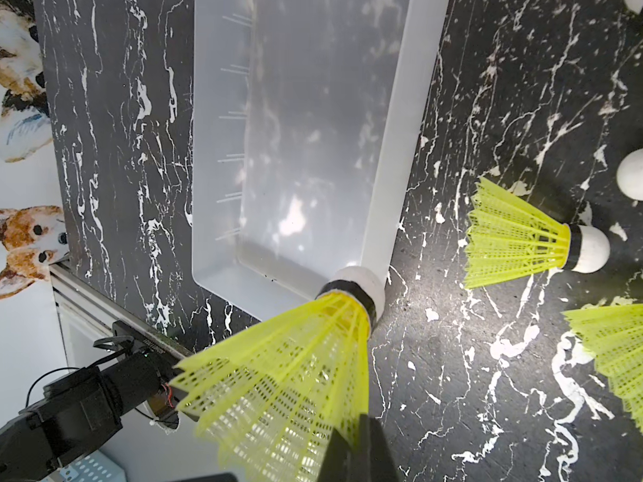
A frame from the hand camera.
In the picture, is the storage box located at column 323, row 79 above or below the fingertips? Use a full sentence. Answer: In the picture, the storage box located at column 323, row 79 is above the fingertips.
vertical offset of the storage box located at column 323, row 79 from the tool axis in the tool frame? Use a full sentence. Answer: The up/down move of the end effector in its own frame that lines it up with the storage box located at column 323, row 79 is 2.6 inches up.
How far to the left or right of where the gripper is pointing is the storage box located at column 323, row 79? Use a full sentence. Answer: The side offset from the fingertips to the storage box located at column 323, row 79 works out to 1.3 inches to the left.
